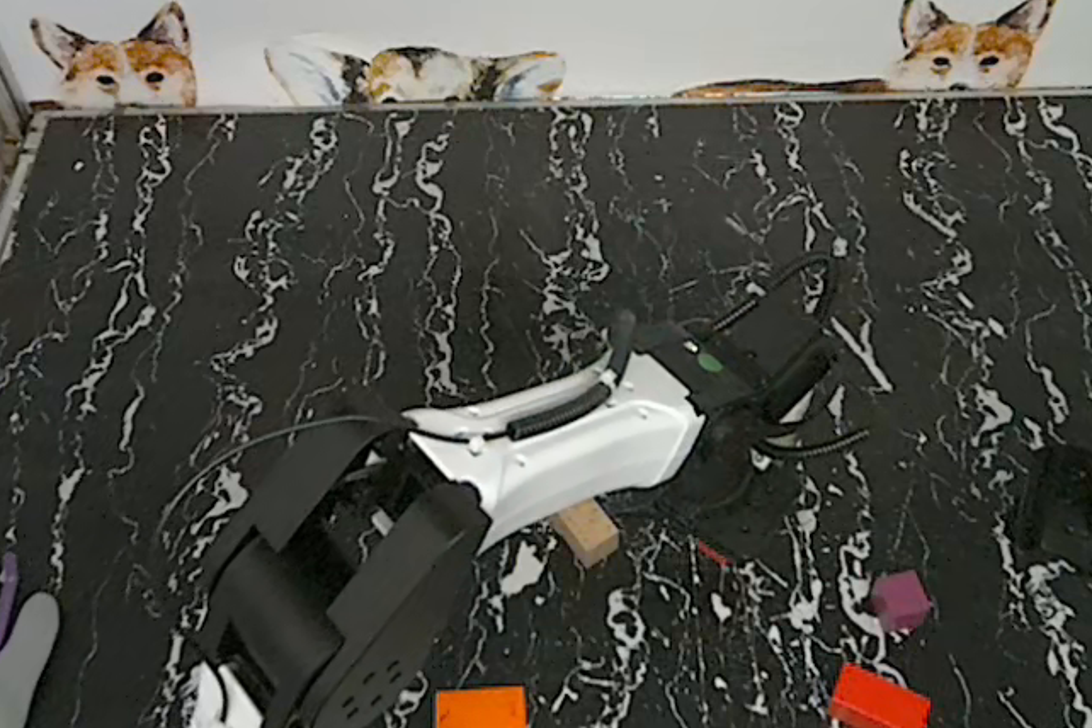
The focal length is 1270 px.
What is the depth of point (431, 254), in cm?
112.9
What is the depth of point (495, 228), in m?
1.147
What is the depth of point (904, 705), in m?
0.853
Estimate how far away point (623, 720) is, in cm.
86.8
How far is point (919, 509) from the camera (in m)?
0.969
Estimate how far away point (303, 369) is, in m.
1.049
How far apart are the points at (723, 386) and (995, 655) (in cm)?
36.4
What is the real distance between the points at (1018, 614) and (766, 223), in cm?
39.4
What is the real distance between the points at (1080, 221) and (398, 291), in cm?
61.7
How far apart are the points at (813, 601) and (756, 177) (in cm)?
41.4
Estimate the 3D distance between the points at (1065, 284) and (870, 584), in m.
0.350
